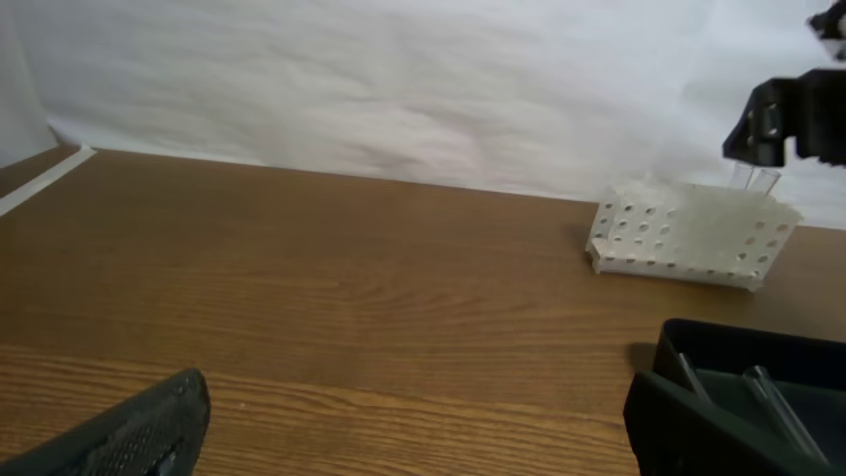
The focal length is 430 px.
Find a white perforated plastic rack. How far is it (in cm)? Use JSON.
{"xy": [685, 232], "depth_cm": 44.4}
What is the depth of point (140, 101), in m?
0.595
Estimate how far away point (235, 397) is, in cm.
29.1
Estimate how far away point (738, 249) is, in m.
0.447
